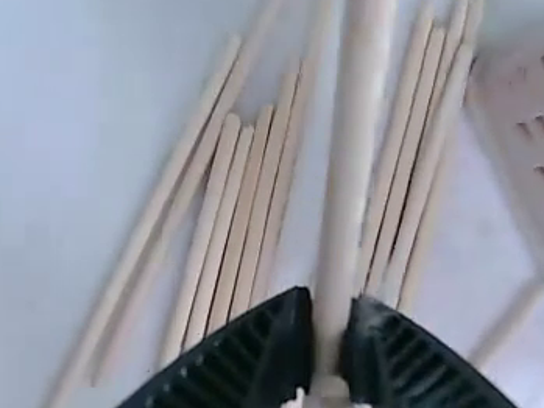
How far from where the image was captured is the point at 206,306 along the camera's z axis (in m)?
0.252

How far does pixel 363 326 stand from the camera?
0.124 metres

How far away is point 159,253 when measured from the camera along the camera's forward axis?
252mm

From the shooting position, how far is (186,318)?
0.826 feet

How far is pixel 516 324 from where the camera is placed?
259mm

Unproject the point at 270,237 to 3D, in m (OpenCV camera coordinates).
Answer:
(-0.001, 0.012, 0.253)

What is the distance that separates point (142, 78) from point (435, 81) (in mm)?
106

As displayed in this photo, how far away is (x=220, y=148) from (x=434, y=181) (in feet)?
0.259

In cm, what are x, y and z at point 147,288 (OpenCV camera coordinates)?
(-4.3, 3.0, 25.3)

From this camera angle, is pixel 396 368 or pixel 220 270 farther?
pixel 220 270

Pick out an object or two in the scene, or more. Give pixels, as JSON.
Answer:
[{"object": "single chopstick", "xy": [373, 36]}]

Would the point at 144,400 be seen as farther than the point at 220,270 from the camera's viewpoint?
No

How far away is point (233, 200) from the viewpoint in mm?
252

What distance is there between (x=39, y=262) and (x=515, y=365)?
0.175 meters

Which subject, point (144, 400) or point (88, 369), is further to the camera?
point (88, 369)

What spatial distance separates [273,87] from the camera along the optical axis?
0.841 ft

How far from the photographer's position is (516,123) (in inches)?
9.00

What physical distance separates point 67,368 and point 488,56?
0.187 meters
